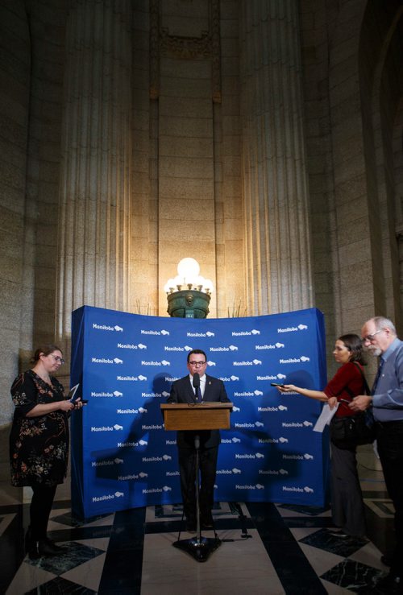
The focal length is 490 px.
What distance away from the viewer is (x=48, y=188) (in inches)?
362

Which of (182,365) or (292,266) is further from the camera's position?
(292,266)

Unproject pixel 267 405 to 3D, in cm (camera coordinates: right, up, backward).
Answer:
(75, -124, -564)

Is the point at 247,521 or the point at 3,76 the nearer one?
the point at 247,521

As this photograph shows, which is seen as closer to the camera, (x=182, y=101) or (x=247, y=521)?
(x=247, y=521)

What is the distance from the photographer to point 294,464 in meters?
5.42

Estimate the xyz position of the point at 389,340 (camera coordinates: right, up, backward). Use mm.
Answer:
(1332, -302, -3480)

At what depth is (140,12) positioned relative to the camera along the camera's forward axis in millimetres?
10188

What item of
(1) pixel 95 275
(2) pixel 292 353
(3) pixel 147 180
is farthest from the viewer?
(3) pixel 147 180

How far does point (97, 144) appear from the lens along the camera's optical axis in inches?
335

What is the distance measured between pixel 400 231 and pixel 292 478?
6.57 m

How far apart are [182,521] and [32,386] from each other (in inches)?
75.2

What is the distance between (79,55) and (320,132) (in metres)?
4.85

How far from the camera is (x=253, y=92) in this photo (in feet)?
30.4

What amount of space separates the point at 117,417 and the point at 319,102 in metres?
7.89

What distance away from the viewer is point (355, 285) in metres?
8.92

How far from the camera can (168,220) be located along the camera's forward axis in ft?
31.5

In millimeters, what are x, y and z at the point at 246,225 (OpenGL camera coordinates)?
(813, 1304, -8938)

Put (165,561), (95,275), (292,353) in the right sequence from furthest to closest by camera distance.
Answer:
(95,275), (292,353), (165,561)

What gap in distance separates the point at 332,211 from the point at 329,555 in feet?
23.2

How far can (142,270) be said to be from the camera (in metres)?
9.23

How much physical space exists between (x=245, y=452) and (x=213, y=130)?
22.8 feet

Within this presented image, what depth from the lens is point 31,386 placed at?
3852mm
